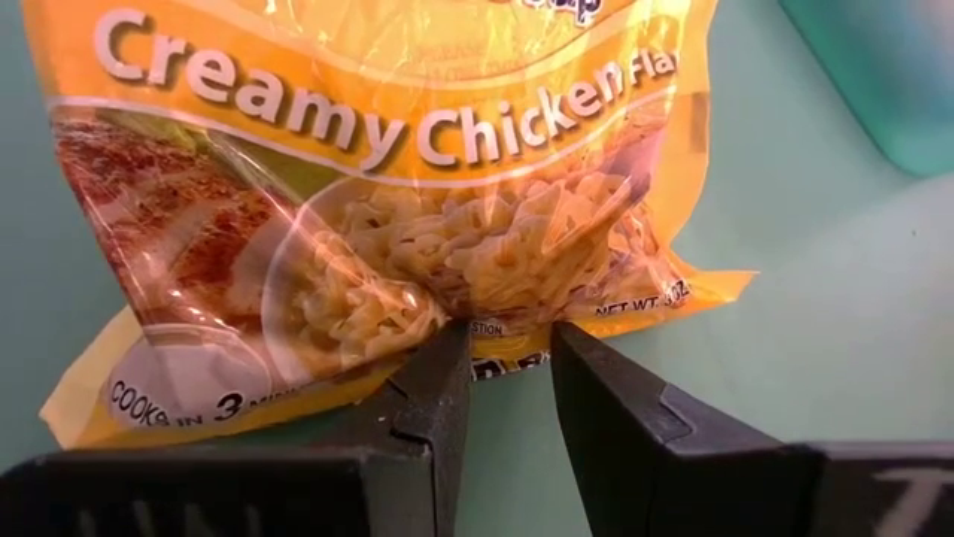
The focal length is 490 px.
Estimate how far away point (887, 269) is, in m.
0.157
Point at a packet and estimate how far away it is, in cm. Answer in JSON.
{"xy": [362, 169], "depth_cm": 8.9}
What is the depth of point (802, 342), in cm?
13.7
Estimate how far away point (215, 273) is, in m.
0.086
